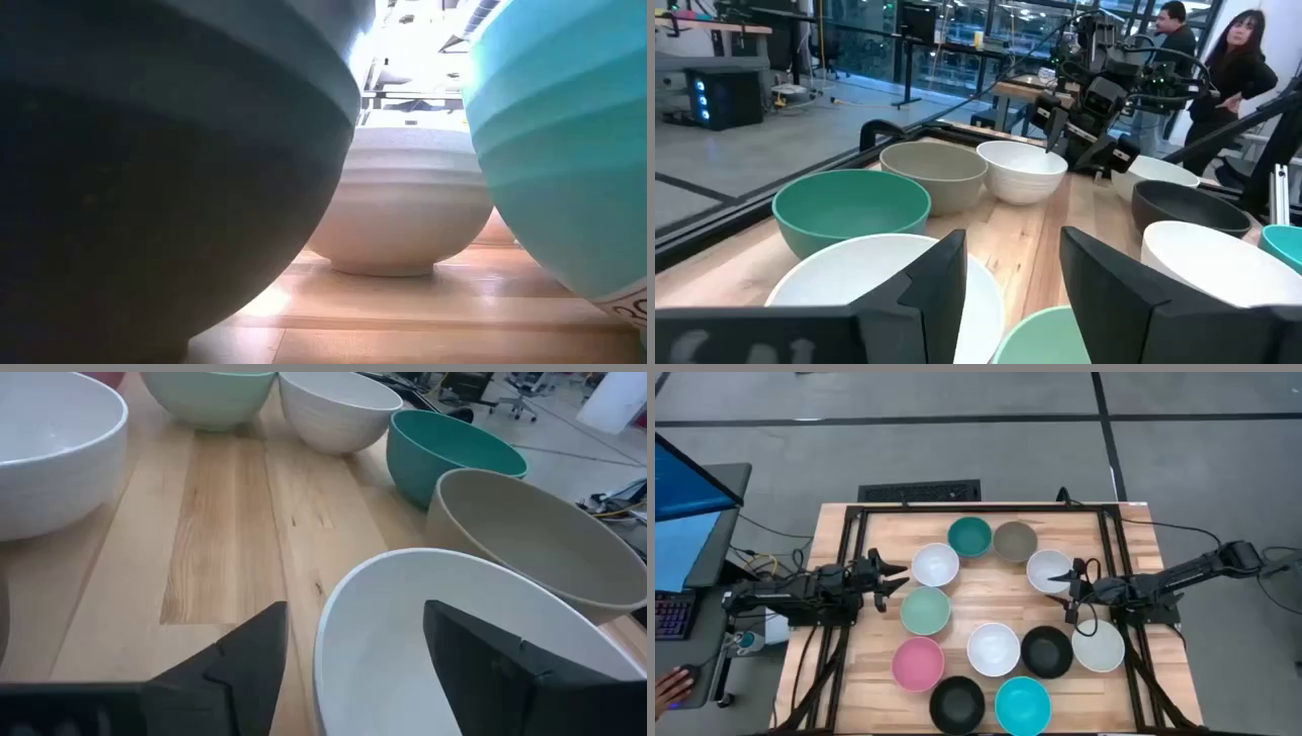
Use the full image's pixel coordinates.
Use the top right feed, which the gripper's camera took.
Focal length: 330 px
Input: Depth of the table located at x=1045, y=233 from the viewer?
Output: About 0.46 m
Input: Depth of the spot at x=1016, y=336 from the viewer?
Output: About 0.21 m
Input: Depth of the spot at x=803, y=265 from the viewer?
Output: About 0.23 m
